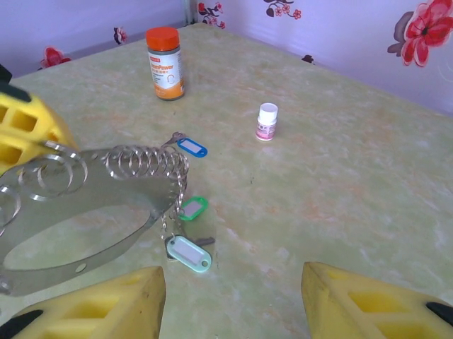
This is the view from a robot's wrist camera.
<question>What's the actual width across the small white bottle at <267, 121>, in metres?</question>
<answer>approx. 0.028 metres</answer>
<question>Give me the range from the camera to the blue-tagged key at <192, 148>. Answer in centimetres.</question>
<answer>approx. 39.7 centimetres</answer>
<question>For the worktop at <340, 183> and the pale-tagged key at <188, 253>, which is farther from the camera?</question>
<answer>the worktop</answer>
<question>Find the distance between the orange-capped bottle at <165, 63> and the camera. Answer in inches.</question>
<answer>approx. 17.3 inches</answer>
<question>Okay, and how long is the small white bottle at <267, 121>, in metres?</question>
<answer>approx. 0.055 metres</answer>
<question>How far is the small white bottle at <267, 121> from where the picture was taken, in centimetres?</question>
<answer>approx. 39.4 centimetres</answer>
